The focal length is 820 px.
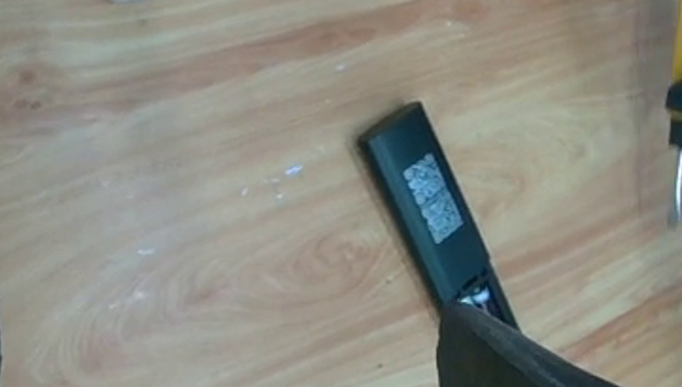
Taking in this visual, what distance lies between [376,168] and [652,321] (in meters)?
0.230

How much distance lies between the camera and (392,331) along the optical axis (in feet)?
1.334

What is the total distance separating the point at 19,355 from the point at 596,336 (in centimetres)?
32.6

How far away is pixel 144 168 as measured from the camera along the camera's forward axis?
33.3 centimetres

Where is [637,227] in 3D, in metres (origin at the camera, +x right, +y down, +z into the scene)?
(0.171, 0.020, 0.505)

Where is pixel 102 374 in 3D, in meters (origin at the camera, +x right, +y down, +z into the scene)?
(-0.098, 0.075, 0.325)

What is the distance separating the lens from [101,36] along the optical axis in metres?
0.321

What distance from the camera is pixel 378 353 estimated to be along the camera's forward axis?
1.322 ft

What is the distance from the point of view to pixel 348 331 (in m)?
0.393

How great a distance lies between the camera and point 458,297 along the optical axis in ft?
1.357

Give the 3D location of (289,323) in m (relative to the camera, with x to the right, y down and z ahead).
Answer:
(-0.024, 0.060, 0.374)

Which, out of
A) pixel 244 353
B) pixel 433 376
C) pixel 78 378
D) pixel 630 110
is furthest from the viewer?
pixel 630 110

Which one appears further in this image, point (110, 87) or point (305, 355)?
point (305, 355)

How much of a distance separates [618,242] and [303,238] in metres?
0.213

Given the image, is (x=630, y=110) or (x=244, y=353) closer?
(x=244, y=353)

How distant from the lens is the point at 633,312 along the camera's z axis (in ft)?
1.659

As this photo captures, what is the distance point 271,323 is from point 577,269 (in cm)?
19.7

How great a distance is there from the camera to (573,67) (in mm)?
470

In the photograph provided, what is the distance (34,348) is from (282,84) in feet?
0.514

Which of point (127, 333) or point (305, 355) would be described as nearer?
point (127, 333)

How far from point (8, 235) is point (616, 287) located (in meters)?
0.348

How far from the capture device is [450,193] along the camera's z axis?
1.339 feet

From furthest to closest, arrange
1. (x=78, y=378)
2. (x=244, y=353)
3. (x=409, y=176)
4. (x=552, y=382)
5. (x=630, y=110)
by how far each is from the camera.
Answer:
(x=630, y=110) → (x=409, y=176) → (x=244, y=353) → (x=78, y=378) → (x=552, y=382)
